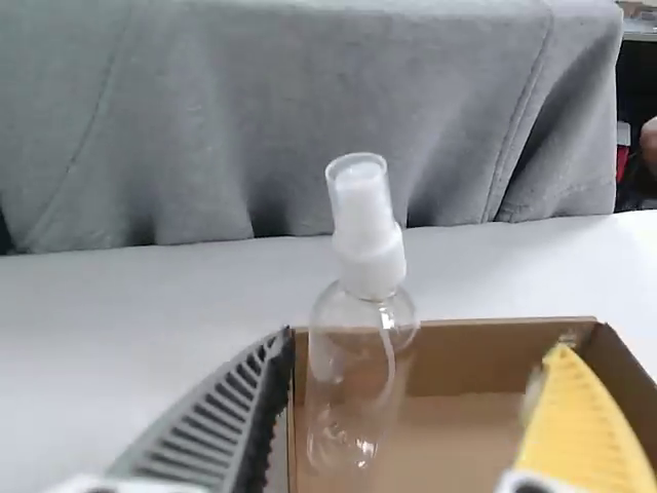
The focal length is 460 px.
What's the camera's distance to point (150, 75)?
25.7 centimetres
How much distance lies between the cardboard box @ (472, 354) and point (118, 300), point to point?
21.5 centimetres
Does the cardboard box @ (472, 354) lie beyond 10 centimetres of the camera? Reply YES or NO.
YES
